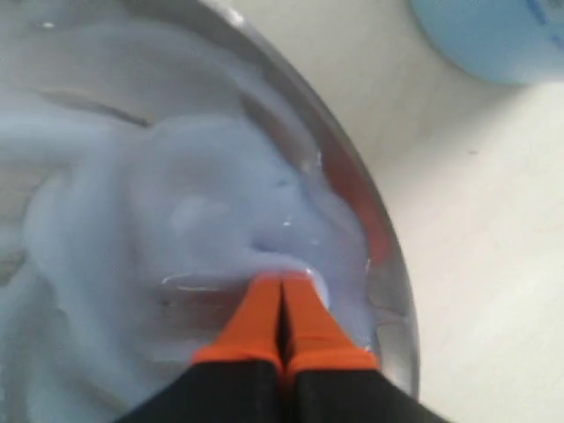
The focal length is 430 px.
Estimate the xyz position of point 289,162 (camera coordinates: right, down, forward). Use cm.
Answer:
(0.2, -0.8, 11.7)

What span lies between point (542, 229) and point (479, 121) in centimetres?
5.1

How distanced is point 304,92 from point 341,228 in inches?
1.57

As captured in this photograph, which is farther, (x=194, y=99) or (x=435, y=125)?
(x=435, y=125)

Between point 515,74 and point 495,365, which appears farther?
point 495,365

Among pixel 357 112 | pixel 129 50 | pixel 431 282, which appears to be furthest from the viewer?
pixel 431 282

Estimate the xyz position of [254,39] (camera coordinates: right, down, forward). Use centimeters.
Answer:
(-0.7, -3.9, 11.1)

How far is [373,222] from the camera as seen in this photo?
0.131 meters

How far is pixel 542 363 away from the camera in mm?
173

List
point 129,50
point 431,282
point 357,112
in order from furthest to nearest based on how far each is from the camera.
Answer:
1. point 431,282
2. point 357,112
3. point 129,50

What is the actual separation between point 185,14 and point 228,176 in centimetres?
4.0

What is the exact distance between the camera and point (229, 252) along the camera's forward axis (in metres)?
0.116

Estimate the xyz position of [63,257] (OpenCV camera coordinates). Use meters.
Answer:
(-0.052, 0.016, 0.105)

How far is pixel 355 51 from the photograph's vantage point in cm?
12.2

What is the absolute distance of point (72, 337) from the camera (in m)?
0.108

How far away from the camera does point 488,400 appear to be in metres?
0.167

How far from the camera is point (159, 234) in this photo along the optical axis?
0.110 meters

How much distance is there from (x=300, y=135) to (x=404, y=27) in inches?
1.75

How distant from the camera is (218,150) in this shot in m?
0.111

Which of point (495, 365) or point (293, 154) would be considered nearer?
point (293, 154)

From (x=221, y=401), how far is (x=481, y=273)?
119mm

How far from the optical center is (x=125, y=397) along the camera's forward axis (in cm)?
11.3

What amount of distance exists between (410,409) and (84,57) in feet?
0.310
